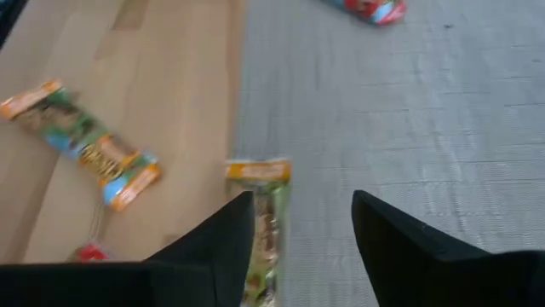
> Should the hand be moved left or right to match up with the green-orange bar near <266, 223>?
Left
> How far must I push the gripper forward so the fingertips line up with the green-orange bar near <266, 223>?
4.1 centimeters
